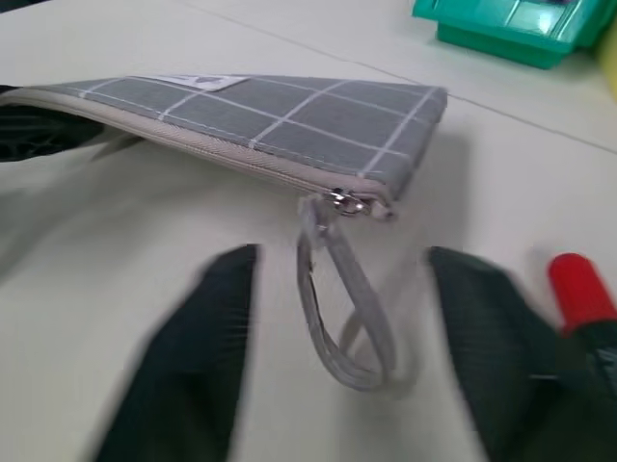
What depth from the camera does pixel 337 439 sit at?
0.396ft

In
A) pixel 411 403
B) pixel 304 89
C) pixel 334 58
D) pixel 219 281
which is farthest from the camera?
pixel 334 58

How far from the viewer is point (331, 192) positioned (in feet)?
0.389

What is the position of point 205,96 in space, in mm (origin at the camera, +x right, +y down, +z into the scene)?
(-45, -63, 177)

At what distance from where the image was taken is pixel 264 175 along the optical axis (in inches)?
5.45

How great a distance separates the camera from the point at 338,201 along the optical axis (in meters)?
0.116

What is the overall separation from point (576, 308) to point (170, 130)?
0.173 m

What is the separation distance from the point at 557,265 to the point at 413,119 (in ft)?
0.284

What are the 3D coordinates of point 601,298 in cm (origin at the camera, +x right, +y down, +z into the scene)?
(11.2, 2.6, 14.1)

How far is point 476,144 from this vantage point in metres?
0.241

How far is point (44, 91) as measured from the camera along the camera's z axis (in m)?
0.176

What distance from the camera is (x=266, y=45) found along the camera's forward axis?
362 mm

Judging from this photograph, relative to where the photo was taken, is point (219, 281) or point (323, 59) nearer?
point (219, 281)

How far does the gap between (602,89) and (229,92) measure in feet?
0.898

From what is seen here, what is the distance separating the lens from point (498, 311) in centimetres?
6.9

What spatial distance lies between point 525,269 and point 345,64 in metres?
0.235

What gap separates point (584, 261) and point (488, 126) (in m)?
0.132

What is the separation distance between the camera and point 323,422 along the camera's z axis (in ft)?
0.402

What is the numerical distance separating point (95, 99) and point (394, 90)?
0.142m

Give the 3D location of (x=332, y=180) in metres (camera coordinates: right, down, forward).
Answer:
(0.009, -0.016, 0.119)

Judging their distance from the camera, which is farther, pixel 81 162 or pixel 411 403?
pixel 81 162

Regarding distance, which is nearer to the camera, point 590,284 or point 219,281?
point 219,281

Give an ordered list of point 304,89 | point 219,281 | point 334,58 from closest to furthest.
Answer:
point 219,281, point 304,89, point 334,58
